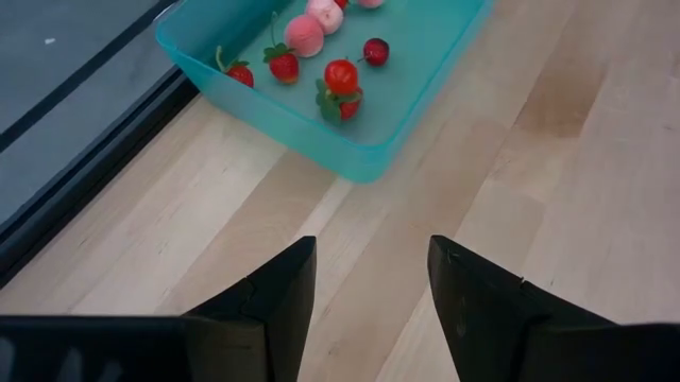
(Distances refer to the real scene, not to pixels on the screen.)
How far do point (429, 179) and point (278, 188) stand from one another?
0.112 m

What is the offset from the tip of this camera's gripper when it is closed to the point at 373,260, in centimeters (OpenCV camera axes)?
(1.0, 2.5, 12.4)

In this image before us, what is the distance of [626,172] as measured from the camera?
0.254m

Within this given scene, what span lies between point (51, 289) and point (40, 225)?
0.046m

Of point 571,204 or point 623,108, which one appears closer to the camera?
point 571,204

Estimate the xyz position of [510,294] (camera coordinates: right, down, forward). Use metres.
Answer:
(0.034, 0.020, 0.069)

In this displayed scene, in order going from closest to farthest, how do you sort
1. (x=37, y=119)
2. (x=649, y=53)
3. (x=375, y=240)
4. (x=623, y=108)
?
(x=375, y=240) < (x=623, y=108) < (x=649, y=53) < (x=37, y=119)

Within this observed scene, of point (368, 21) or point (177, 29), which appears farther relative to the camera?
point (368, 21)

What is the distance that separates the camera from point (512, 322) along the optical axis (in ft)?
0.205

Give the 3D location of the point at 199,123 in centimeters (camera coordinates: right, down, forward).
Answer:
(-11.8, -5.9, 28.1)

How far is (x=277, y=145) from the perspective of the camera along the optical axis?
0.271 metres

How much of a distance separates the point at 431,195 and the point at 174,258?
18.7 cm

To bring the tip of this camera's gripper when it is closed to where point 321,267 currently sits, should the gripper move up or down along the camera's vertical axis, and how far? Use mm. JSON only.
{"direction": "down", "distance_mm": 30}

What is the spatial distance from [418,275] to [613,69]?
0.254 metres

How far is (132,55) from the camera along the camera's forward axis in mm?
1495

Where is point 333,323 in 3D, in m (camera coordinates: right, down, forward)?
(-0.006, 0.081, 0.217)

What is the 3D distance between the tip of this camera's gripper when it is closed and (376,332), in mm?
125

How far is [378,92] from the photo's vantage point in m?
0.290

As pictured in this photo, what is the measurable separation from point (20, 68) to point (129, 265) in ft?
5.981

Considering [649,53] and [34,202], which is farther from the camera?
[649,53]

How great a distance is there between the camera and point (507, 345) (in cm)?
6.4

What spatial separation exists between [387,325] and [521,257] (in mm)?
102

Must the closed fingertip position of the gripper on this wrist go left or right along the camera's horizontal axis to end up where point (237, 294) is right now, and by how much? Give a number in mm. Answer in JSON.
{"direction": "left", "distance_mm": 31}

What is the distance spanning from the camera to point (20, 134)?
4.341 feet

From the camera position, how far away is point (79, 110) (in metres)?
1.376

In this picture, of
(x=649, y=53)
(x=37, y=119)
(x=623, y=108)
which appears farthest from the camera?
(x=37, y=119)

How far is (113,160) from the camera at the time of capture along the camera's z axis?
0.857ft
